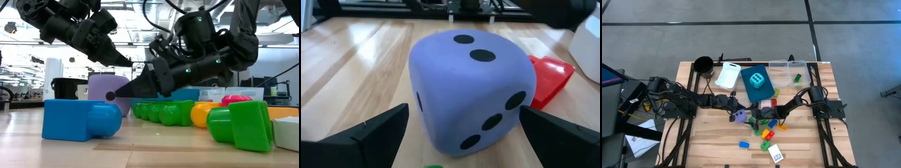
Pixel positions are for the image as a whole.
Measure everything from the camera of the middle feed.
Input: is it lined up with the red brick at pixel (551, 77) within 1.9 inches or not
(yes/no)
Output: no
Input: I want to know the distance between the gripper fingertips and the purple die at pixel (469, 89). Use inches.
Output: 1.4
